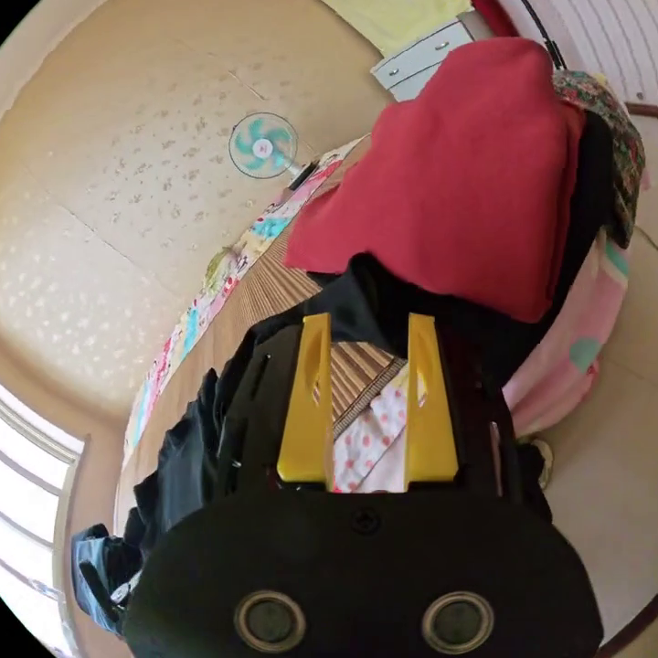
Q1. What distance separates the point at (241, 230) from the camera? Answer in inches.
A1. Around 71.2in.

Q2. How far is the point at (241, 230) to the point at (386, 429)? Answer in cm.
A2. Around 188.2cm.

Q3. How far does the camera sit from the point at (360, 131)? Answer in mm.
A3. Around 1723mm.

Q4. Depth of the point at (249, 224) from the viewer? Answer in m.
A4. Around 1.813m.

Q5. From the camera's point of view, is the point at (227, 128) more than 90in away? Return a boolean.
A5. False

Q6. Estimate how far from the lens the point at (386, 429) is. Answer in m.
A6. Around 0.308m.

